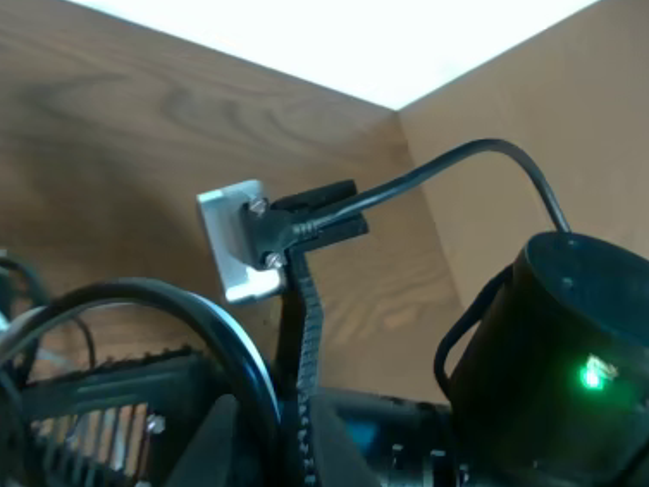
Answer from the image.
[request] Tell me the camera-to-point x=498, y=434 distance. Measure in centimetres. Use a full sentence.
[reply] Looking through the camera, point x=498, y=434 is about 17.4 centimeters away.
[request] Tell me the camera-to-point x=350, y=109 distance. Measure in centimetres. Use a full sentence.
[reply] Looking through the camera, point x=350, y=109 is about 85.9 centimeters away.
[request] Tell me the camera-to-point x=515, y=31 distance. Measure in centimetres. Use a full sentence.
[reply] Looking through the camera, point x=515, y=31 is about 84.0 centimeters away.
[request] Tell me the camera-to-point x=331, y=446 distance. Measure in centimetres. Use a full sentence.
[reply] Looking through the camera, point x=331, y=446 is about 7.6 centimeters away.
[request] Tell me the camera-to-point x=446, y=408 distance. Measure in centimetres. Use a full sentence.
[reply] Looking through the camera, point x=446, y=408 is about 20.6 centimeters away.
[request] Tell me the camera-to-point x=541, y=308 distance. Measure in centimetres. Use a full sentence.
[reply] Looking through the camera, point x=541, y=308 is about 15.7 centimeters away.
